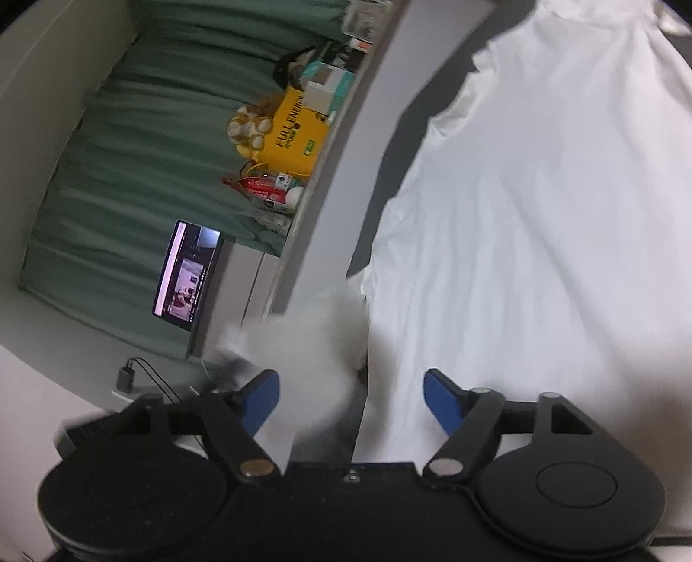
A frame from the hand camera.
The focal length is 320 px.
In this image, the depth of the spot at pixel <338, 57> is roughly 107 cm.
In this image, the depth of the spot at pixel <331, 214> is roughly 74 cm.
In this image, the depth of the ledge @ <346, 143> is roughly 75 cm.
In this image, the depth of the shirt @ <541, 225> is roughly 18 cm.
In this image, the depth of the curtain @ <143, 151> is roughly 119 cm.
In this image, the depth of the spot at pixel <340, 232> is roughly 74 cm.
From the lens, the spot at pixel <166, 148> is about 122 cm away.
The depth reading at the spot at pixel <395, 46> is 79 cm.
